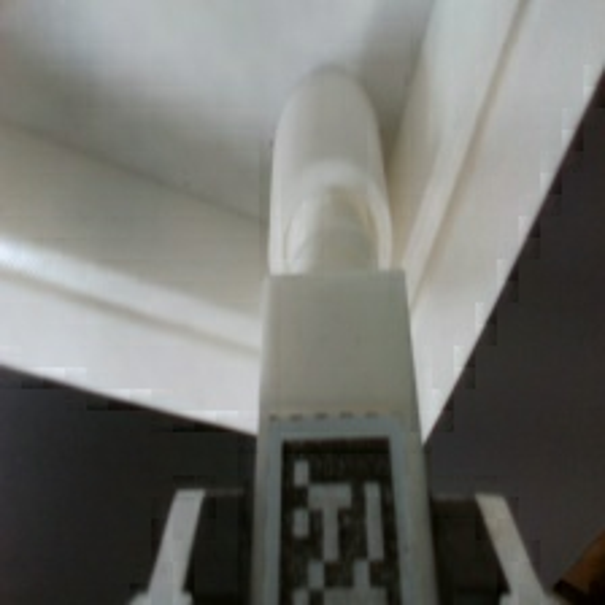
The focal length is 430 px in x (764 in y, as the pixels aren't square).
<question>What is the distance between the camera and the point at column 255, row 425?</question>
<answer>Roughly 14.2 cm.</answer>
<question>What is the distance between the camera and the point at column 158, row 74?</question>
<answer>Roughly 12.2 cm.</answer>
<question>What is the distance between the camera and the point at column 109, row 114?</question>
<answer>Roughly 12.6 cm.</answer>
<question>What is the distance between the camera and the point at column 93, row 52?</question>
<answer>Roughly 11.9 cm.</answer>
